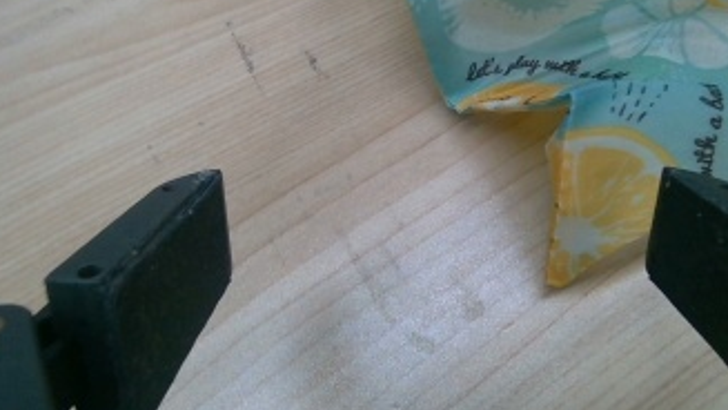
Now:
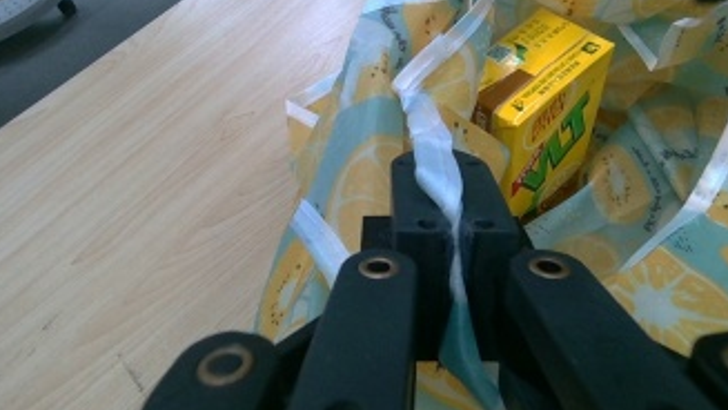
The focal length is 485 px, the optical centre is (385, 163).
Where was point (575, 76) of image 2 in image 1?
out of view
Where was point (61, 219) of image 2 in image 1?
out of view
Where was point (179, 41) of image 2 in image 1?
out of view
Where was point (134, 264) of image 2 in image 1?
out of view
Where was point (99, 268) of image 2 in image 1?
out of view
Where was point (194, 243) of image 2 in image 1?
out of view
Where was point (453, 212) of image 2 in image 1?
moved
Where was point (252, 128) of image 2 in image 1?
out of view
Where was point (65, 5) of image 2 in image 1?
out of view
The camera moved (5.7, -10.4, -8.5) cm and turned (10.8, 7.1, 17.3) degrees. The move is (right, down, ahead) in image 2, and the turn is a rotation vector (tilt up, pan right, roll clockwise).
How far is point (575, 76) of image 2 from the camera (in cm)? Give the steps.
Match in image 1: out of view, so can't triangulate
Depth by eye ≈ 19.6 cm
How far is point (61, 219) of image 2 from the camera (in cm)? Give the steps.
Match in image 1: out of view, so can't triangulate
Depth by eye ≈ 33.8 cm
